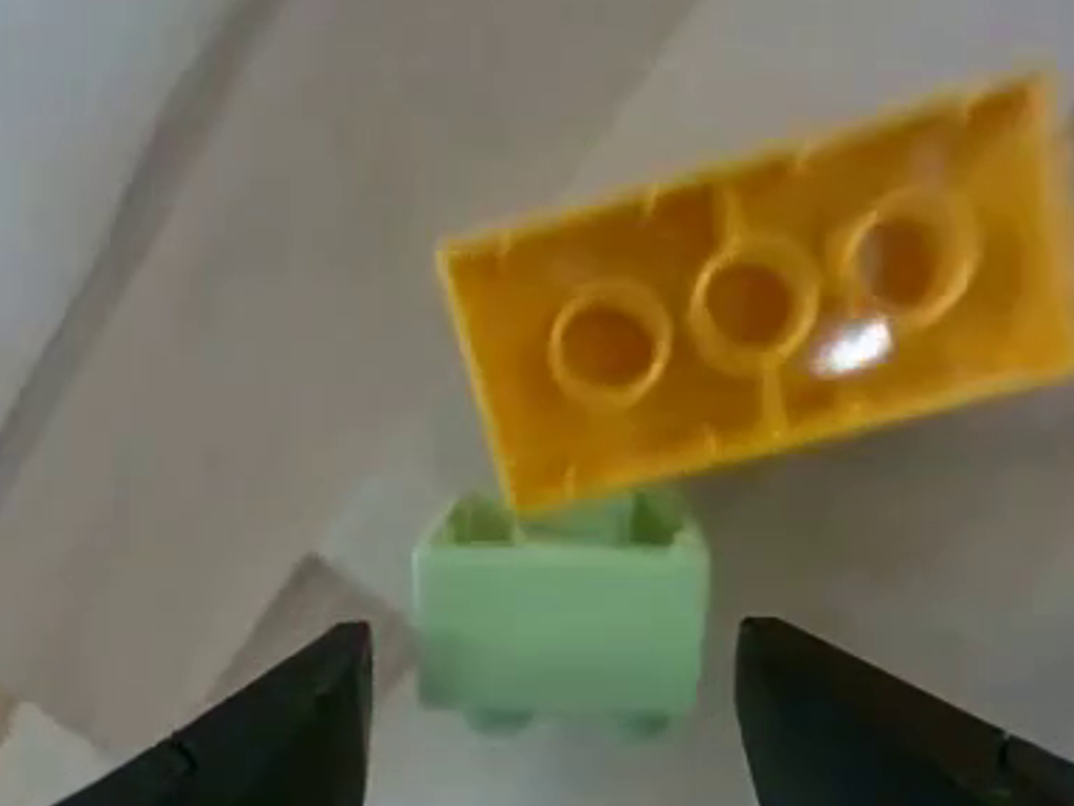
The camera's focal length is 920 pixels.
distance from camera to the orange-yellow block near (x=782, y=291): 0.100 m
grip width for the small light-green block near (x=562, y=615): 0.032 m
